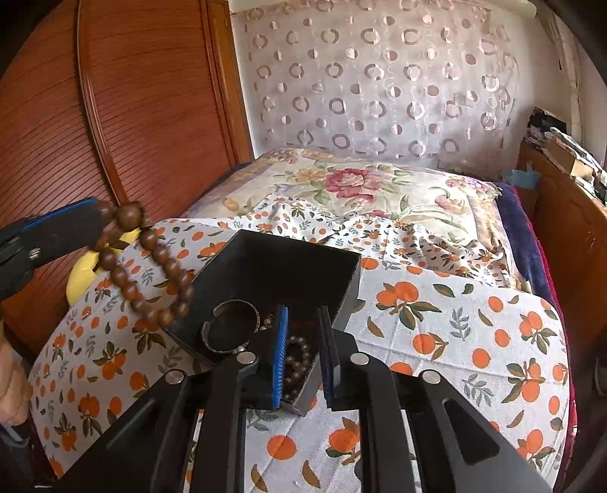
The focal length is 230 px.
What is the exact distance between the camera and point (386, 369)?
7.1 cm

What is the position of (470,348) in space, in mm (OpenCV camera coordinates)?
(153, 84, 160)

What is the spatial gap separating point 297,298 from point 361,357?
0.146 meters

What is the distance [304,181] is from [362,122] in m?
1.064

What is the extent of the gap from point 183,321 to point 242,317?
0.056 meters

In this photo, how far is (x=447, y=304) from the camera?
0.199 metres

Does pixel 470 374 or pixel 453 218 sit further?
pixel 453 218

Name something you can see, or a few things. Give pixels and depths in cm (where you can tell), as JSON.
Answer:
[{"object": "dark metal bangle", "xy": [231, 326]}, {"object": "dark brown wooden bead bracelet", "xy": [146, 265]}, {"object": "orange-print cloth", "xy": [455, 341], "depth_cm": 16.9}, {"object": "black square jewelry box", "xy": [315, 261], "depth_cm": 20.7}]

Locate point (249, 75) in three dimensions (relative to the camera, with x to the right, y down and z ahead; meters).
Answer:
(-0.482, -1.656, 1.632)

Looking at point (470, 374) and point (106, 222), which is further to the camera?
point (470, 374)

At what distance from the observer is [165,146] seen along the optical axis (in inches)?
31.92

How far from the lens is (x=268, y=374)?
0.072 m

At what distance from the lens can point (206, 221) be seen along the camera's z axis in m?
0.507

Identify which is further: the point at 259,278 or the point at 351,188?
the point at 351,188

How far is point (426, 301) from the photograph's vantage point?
0.207 meters

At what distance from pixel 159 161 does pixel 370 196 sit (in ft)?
2.962

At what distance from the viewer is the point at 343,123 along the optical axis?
1.705m

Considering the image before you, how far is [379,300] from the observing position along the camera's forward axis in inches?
8.55
